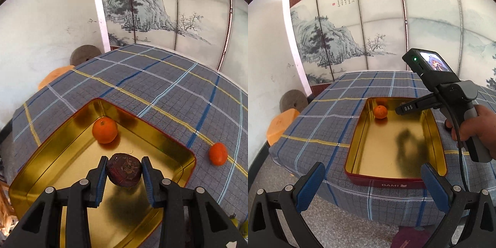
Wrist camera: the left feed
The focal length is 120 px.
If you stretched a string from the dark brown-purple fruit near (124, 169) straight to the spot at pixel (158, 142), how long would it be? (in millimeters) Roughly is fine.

79

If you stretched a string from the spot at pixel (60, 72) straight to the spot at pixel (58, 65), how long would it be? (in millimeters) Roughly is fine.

665

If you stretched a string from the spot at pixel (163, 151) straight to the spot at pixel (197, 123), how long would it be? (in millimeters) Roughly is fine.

98

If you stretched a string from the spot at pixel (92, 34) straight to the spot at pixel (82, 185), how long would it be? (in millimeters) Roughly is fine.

1780

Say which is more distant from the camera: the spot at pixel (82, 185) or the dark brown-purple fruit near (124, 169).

dark brown-purple fruit near (124, 169)

